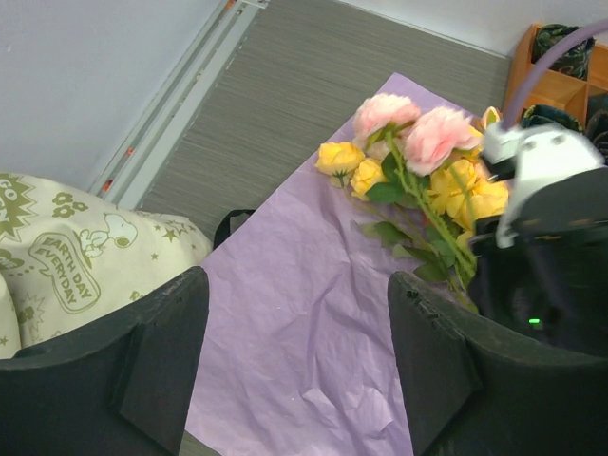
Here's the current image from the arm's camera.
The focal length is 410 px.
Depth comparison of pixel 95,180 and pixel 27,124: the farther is pixel 95,180.
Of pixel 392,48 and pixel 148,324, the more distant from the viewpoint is pixel 392,48.
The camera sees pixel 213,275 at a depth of 39.1cm.
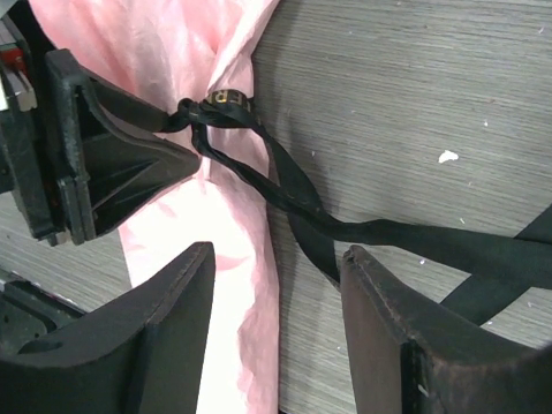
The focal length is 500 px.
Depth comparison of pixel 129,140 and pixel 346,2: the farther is pixel 346,2.
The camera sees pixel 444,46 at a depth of 28.2cm.
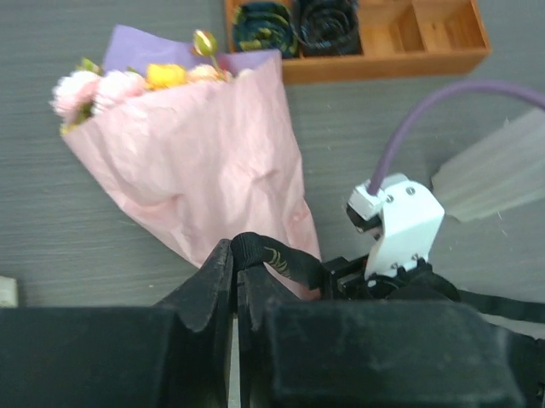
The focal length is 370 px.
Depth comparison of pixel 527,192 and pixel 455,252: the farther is pixel 455,252.
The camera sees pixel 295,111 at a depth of 50.7cm.
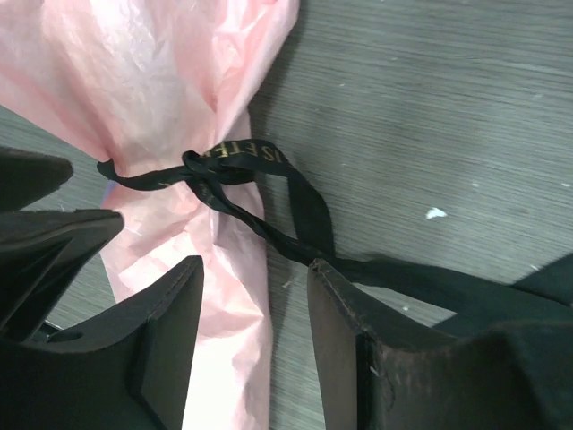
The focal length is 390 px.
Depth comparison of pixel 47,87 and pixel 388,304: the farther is pixel 388,304.
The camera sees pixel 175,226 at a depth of 24.5cm.
